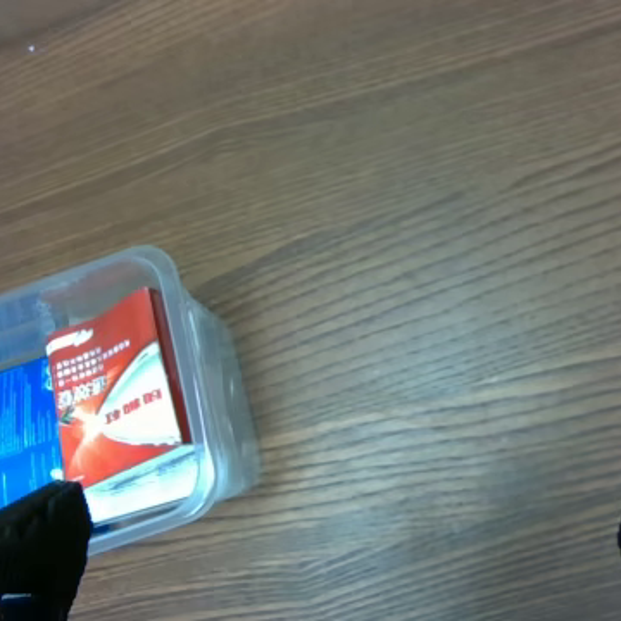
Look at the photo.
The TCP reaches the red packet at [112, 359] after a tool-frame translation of 0.123 m left, 0.074 m down and 0.180 m forward.
